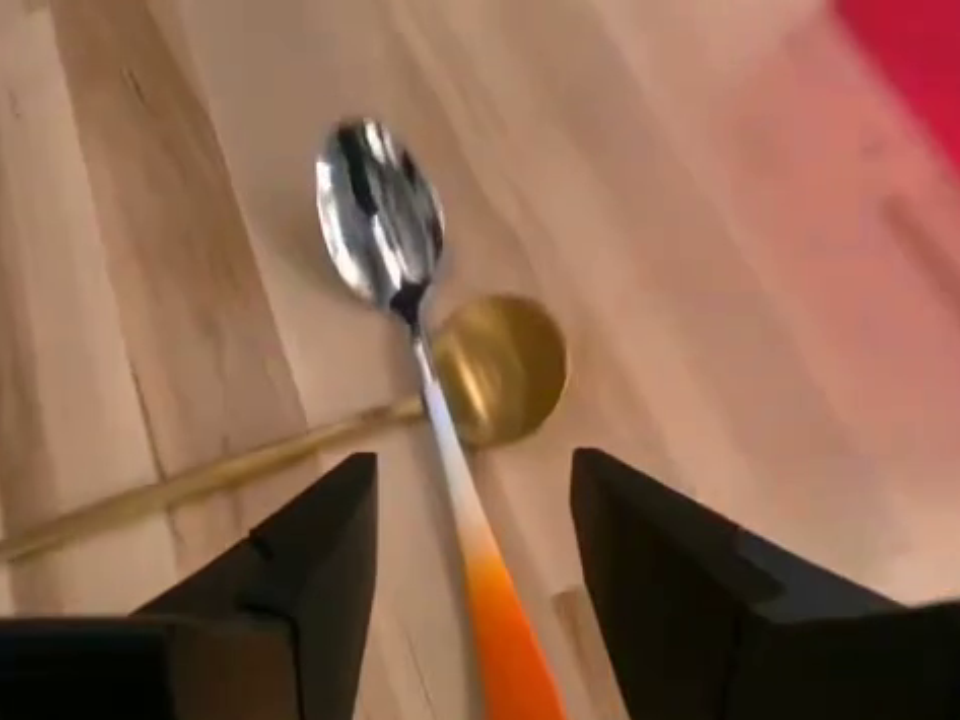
end effector lateral offset to the gold spoon at (506, 370) = right by 1.4cm
the orange-handled spoon at (402, 224) L/R of the jaws = left
side offset from the jaws to the orange handle at (490, 607) = right by 0.8cm
the orange handle at (490, 607) forward offset from the jaw tips along the approach axis = 3.9cm
